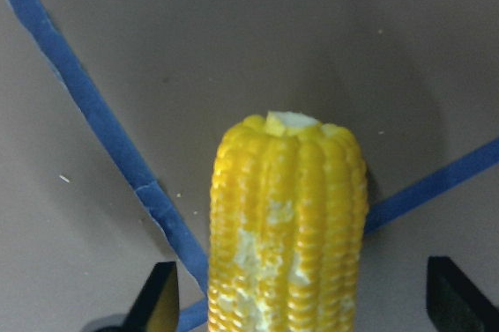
Input: tool tip to the corn at pixel 289,187, distance please
Tell me briefly.
Output: Looks like 0.061 m.
